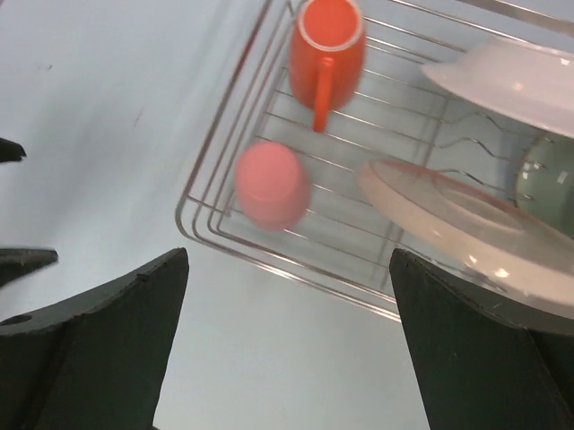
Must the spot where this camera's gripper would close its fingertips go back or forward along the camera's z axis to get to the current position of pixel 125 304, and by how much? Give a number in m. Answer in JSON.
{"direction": "back", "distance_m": 0.055}

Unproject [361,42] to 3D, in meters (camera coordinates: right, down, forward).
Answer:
(0.064, -0.159, 0.316)

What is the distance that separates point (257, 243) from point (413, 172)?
18.8 centimetres

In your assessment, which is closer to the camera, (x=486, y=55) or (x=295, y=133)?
(x=486, y=55)

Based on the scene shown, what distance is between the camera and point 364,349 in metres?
0.391

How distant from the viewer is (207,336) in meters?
0.400

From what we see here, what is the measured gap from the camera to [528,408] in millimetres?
67

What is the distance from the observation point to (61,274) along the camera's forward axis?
414mm

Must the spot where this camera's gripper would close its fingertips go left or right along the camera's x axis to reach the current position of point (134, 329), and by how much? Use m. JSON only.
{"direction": "left", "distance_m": 0.044}

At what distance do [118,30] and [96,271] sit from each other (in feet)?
1.016

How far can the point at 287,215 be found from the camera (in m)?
0.315

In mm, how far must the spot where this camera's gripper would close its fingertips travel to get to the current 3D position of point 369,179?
141

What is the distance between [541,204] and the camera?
14.29 inches

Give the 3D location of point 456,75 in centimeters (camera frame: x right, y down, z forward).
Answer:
(14.4, -12.3, 30.2)

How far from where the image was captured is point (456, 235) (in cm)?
20.9

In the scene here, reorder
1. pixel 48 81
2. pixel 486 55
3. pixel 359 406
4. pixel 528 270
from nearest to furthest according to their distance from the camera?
pixel 528 270 → pixel 486 55 → pixel 359 406 → pixel 48 81

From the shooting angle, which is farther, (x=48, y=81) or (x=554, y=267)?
(x=48, y=81)

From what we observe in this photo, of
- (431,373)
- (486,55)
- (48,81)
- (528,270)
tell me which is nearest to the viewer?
(431,373)

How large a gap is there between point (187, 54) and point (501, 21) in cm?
39.6

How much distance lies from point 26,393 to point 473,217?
0.267m

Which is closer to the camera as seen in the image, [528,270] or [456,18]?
[528,270]

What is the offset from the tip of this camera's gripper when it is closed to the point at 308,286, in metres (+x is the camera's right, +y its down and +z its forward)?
(0.022, 0.062, 0.252)

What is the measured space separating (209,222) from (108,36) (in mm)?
282

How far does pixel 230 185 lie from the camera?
0.421 meters

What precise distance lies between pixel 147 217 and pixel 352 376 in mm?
300

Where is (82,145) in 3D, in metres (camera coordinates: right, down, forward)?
(-0.261, -0.090, 0.434)

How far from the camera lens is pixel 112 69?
1.459 ft
